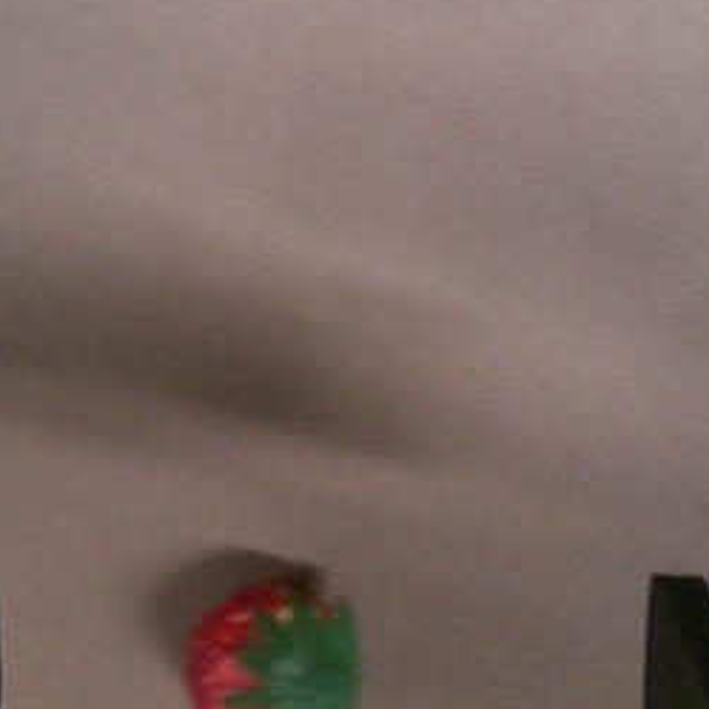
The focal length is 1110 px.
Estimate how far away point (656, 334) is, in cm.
20.4
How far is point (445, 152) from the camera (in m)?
0.193
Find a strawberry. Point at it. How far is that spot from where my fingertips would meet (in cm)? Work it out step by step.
Where the fingertips would meet: pixel (324, 637), depth ≈ 16.4 cm
Strawberry: pixel (274, 656), depth ≈ 20.5 cm
Ahead = object depth − fingertip depth = 20.5 − 16.4 = 4.1 cm
Right of the fingertips ≈ -1.2 cm
Down from the fingertips ≈ 1.9 cm
Total distance = √(ahead² + right² + down²) = √(4.1² + (-1.2)² + 1.9²) = 4.7 cm
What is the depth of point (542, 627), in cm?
22.0
